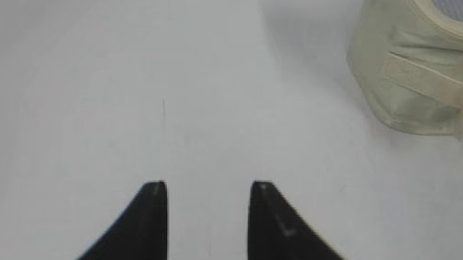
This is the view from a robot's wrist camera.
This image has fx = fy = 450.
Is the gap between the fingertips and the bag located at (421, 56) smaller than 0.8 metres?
yes
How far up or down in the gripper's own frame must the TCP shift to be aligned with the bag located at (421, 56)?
0.040 metres down
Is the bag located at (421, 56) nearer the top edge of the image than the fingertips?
yes
